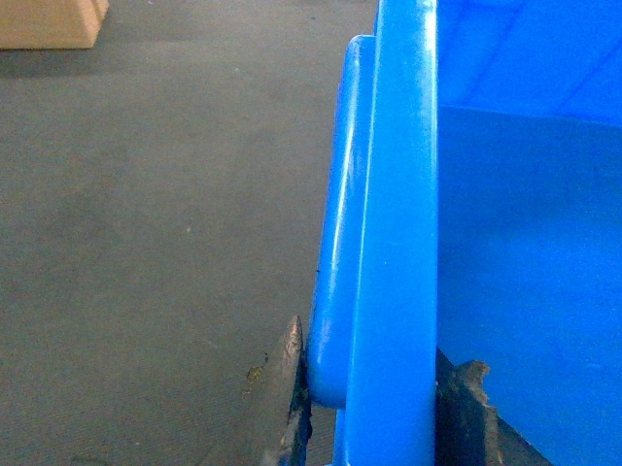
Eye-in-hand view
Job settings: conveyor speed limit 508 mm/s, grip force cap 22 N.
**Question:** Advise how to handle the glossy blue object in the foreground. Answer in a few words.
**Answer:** Grip gently; surface may be slippery

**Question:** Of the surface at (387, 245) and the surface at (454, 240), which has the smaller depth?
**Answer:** The surface at (387, 245).

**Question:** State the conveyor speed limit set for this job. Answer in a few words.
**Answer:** 508 mm/s

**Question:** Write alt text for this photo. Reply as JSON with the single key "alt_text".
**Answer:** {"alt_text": "Close-up of glossy blue objects in front of a dark gripper, above a plain grey surface."}

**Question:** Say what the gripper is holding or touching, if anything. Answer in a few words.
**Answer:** Unclear; possibly a glossy blue object

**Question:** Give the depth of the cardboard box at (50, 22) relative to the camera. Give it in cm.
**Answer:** 66.5 cm.

